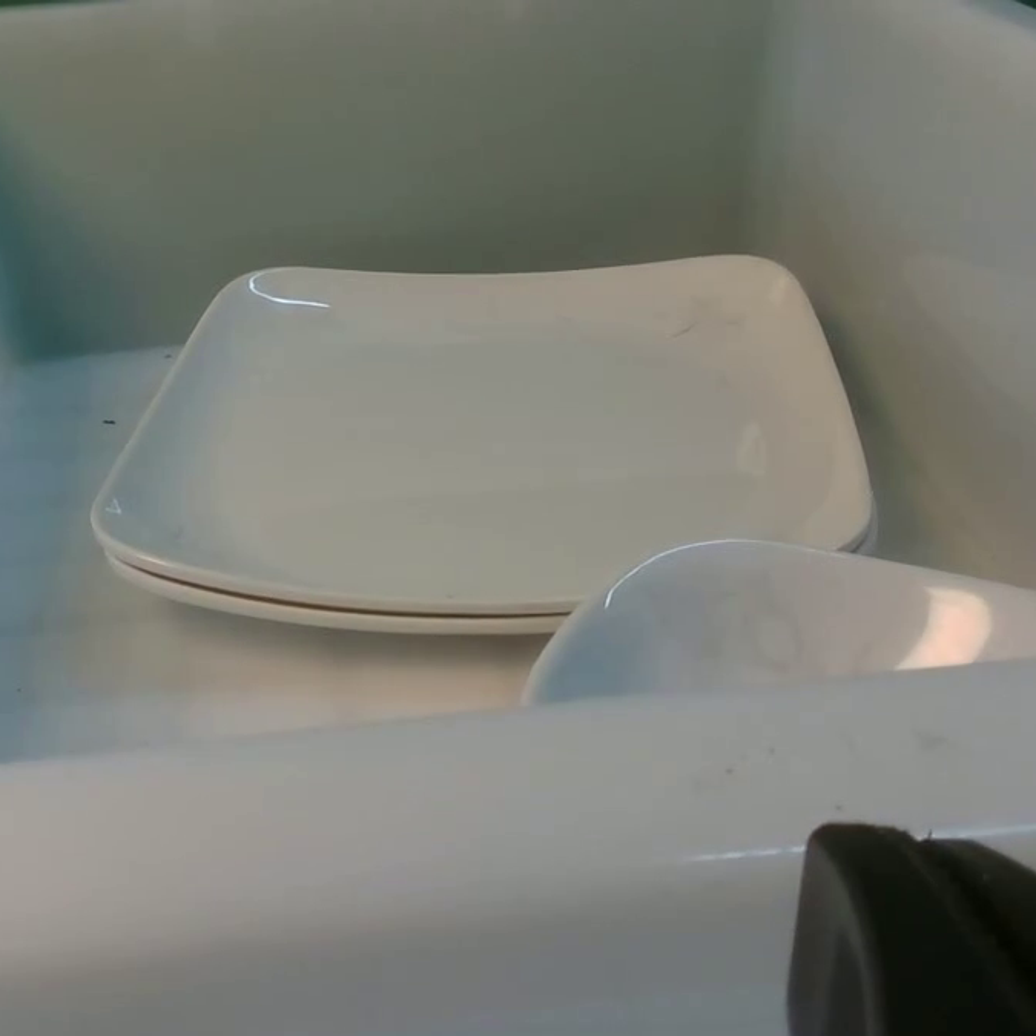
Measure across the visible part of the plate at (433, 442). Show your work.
Actual size ≈ 24.6 cm
Edges: (124, 449), (854, 429)
Size in the image = √((854 - 124)² + (449 - 429)²) = 730 px
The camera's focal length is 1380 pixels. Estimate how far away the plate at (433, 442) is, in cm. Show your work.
Depth = focal length × actual size / size in the image = 1380 × 24.6 / 730 = 46.5 cm
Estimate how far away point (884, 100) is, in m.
0.478
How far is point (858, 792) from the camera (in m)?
0.156
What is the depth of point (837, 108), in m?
0.517
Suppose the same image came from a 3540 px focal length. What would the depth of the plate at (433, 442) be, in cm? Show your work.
Depth = focal length × actual size / size in the image = 3540 × 24.6 / 730 = 119.3 cm
